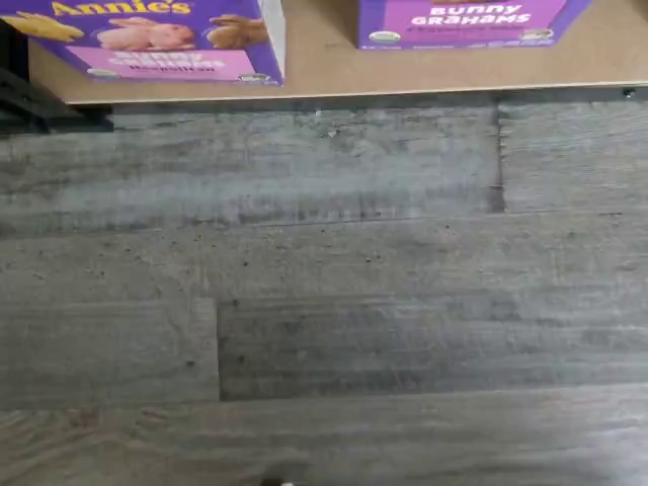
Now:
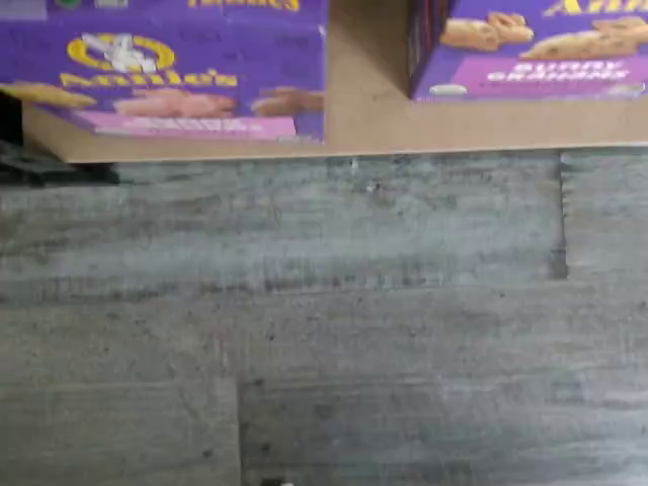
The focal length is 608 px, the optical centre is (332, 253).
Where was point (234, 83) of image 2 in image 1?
[187, 11]
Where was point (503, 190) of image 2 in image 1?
[448, 136]
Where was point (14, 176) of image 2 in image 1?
[23, 121]
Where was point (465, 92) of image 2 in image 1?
[399, 39]
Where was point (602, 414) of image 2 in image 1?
[535, 330]
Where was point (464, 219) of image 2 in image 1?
[414, 160]
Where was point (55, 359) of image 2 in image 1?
[58, 282]
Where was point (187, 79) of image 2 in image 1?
[150, 7]
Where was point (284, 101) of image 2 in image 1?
[230, 30]
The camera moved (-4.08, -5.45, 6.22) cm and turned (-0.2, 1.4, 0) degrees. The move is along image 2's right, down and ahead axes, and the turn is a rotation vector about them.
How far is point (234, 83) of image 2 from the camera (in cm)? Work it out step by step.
In image 1: (187, 11)
Lens distortion: small
With the camera's turn undone = (187, 11) rotated by (0.2, -1.4, 0) degrees = (171, 7)
Parallax in y = 7 - 83 = -76 px
Pixels from centre = 7 - 253 = -246 px
Depth = (focal length * move down - pixels from centre * move ahead) / parallax = (608 * (-5.45) - (-246) * 6.22) / (-76) = (-3313.6 - (-1530.12)) / (-76) = -1783.48 / (-76) = 23.5 cm
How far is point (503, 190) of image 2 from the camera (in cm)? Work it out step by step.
In image 1: (448, 136)
Lens distortion: small
With the camera's turn undone = (448, 136) rotated by (0.2, -1.4, 0) degrees = (433, 134)
Parallax in x = 433 - 503 = -70 px
Pixels from centre = 433 - 332 = 101 px
Depth = (focal length * move right - pixels from centre * move ahead) / parallax = (608 * (-4.08) - 101 * 6.22) / (-70) = (-2480.64 - 628.22) / (-70) = -3108.86 / (-70) = 44.4 cm
